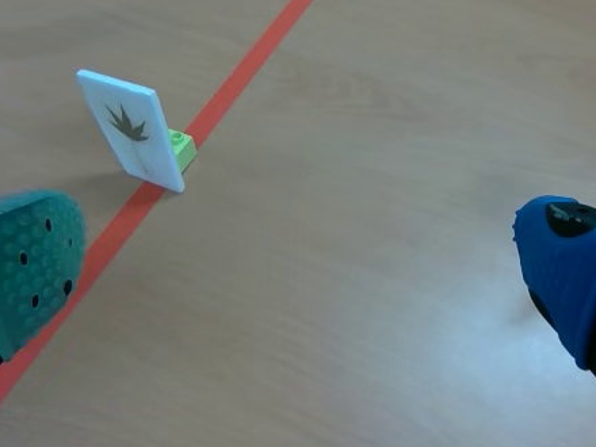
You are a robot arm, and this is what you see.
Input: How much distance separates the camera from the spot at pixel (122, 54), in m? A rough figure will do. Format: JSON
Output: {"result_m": 0.49}
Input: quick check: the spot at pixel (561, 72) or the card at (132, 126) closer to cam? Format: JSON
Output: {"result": "card at (132, 126)"}
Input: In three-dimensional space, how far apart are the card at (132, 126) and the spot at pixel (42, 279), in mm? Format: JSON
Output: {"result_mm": 270}
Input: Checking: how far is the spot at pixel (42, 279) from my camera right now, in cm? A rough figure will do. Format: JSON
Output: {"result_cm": 10}
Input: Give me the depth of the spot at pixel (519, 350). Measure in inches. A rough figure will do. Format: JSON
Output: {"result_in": 13}
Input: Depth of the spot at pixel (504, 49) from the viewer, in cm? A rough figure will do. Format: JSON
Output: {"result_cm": 47}
